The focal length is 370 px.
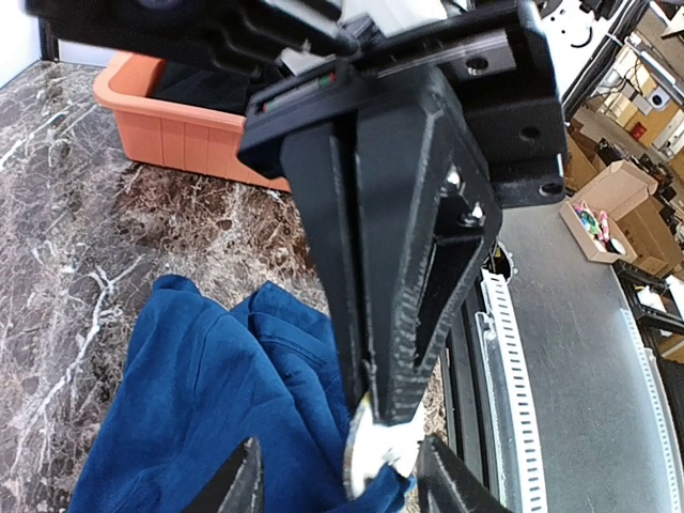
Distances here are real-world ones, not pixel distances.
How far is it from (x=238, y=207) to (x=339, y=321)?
33.1 cm

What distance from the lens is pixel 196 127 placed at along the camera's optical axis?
0.328 metres

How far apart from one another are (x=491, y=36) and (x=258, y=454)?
124 millimetres

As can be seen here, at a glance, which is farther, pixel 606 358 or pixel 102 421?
pixel 606 358

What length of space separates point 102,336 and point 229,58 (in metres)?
0.282

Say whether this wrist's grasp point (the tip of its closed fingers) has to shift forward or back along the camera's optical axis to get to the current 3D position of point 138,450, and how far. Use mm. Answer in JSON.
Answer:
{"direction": "forward", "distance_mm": 101}

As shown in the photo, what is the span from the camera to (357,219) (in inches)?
3.61

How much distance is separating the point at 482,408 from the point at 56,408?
1.279 feet

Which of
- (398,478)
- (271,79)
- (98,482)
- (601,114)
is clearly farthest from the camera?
(601,114)

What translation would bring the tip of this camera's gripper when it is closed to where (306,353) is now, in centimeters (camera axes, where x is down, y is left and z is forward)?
(1.9, 2.3, 18.1)

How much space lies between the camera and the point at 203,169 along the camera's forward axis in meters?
0.388

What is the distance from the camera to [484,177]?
10.0 centimetres

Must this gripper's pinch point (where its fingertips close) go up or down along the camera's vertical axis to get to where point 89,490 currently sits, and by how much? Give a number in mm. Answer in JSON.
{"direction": "down", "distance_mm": 100}

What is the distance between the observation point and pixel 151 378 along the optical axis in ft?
0.717

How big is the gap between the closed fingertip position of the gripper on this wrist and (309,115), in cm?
9.4

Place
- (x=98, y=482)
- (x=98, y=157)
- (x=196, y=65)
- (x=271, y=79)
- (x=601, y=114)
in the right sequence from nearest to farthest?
(x=196, y=65) < (x=98, y=482) < (x=98, y=157) < (x=271, y=79) < (x=601, y=114)

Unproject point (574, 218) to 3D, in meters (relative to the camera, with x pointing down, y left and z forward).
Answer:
(-0.079, -0.485, 0.625)

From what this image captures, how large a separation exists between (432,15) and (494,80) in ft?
0.083

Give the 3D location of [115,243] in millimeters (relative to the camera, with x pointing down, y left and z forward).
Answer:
(-14, 212, 316)

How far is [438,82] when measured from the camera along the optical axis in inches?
3.04

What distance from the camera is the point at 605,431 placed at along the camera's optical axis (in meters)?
0.360

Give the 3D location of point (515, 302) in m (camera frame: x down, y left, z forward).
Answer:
(0.060, -0.244, 0.447)

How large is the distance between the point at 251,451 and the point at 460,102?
10.8 cm

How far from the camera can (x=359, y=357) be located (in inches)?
3.40

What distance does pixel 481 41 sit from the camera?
76mm

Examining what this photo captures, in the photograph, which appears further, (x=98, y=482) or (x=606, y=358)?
(x=606, y=358)

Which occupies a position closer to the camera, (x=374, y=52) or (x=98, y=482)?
(x=374, y=52)
